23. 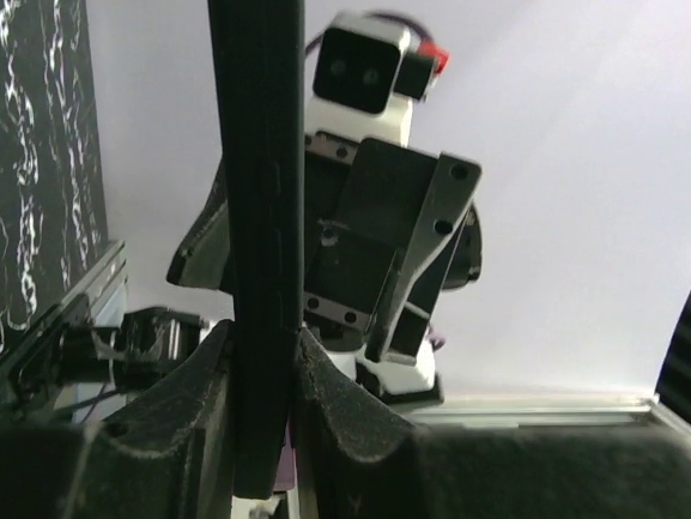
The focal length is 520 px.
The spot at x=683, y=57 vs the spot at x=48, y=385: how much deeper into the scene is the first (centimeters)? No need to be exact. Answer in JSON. {"estimate_cm": 32}
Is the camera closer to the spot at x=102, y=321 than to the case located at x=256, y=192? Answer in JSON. {"estimate": false}
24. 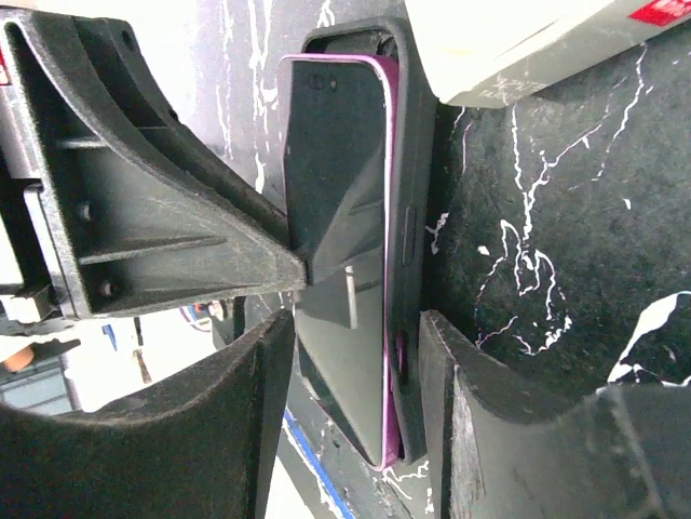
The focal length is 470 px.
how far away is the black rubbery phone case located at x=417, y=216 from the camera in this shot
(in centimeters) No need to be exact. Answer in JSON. {"estimate_cm": 13}
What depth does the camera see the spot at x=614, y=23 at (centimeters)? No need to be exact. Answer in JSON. {"estimate_cm": 7}
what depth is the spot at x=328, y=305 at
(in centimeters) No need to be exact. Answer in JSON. {"estimate_cm": 18}
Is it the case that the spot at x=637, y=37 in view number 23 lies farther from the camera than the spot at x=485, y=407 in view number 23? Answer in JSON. {"estimate": false}
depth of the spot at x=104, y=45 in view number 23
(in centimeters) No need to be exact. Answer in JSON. {"estimate_cm": 66}
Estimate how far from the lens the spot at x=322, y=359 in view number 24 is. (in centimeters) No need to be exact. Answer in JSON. {"estimate_cm": 20}
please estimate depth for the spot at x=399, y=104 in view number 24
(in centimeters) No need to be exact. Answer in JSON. {"estimate_cm": 12}
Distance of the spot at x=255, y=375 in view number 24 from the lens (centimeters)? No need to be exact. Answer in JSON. {"estimate_cm": 10}
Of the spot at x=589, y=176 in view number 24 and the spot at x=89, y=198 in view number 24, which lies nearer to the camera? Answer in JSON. {"estimate": "spot at x=589, y=176 in view number 24"}
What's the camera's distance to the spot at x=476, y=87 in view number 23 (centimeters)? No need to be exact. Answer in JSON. {"estimate_cm": 76}
